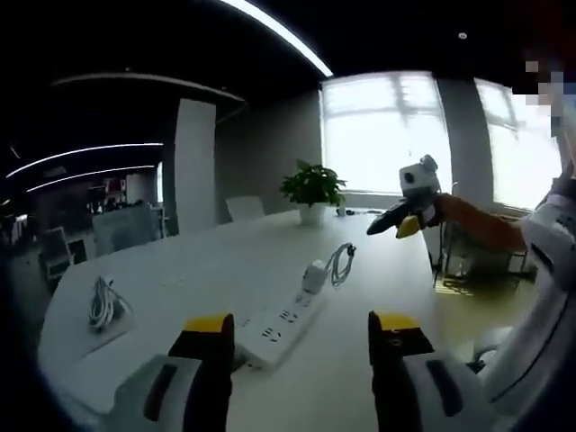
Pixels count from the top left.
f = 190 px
**Question:** Pick the farther one: the point at [295, 214] or the point at [286, 117].
**Answer:** point at [286, 117]

**Question:** Camera distance of the point at [391, 143] (m)? No need to be exact. Leave out the unit.
**Answer:** 2.0

**Question:** Estimate how far from the lens the point at [173, 206] is. Give it in m. No need to be exact. Leave out the unit.
**Answer:** 2.5

**Question:** 0.1 m: is the point at [283, 328] farther than that from the camera?
**Answer:** yes

**Question:** I want to know how far the point at [279, 198] is from the camera. Give it in m. No need to be exact. Leave out the unit.
**Answer:** 3.0

